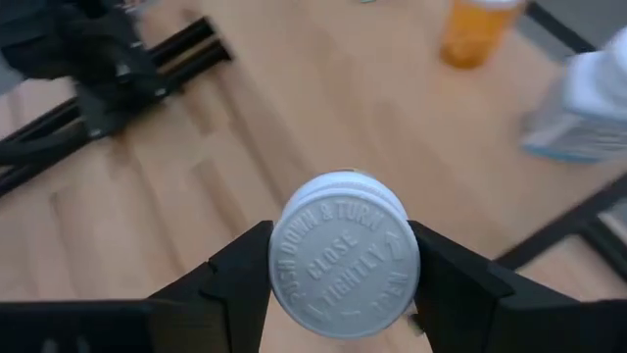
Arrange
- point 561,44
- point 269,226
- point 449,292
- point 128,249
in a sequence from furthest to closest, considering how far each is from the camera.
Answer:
1. point 561,44
2. point 128,249
3. point 269,226
4. point 449,292

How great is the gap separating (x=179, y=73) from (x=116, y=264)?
27.5cm

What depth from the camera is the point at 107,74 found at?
1.371 feet

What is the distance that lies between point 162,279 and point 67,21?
31.3cm

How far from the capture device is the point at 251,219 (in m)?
0.391

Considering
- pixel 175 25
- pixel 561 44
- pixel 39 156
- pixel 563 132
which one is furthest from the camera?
pixel 561 44

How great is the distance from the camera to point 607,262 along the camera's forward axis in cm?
31.3

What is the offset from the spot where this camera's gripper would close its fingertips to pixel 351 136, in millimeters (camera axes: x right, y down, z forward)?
(20, -50, 138)

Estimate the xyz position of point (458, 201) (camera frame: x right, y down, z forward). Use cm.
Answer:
(10.1, 1.6, 21.8)

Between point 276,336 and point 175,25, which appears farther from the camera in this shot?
point 175,25

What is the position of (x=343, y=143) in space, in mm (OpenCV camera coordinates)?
(25, -26, 245)

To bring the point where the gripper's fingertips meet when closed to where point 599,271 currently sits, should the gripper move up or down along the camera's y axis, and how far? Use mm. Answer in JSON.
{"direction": "down", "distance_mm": 74}

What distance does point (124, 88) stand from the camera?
1.436ft

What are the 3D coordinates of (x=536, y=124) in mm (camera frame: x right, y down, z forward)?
(146, -35, 205)

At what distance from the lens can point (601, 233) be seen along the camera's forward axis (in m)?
0.310

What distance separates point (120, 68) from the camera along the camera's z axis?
42.0 cm

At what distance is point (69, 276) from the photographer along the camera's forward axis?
1.330ft

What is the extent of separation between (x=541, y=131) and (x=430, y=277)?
0.561ft

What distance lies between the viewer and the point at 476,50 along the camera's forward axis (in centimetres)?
23.0

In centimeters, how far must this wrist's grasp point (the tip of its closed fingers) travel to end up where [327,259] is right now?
2.3

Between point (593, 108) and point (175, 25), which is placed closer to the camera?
point (593, 108)

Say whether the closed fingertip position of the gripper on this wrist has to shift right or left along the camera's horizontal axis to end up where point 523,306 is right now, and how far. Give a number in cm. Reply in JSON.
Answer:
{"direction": "right", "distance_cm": 2.6}

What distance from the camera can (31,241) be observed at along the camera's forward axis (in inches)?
16.97

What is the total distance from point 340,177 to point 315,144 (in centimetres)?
15.5

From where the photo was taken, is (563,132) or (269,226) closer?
(269,226)

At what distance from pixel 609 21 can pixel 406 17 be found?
5.258ft

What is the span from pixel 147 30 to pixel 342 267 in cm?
57.7
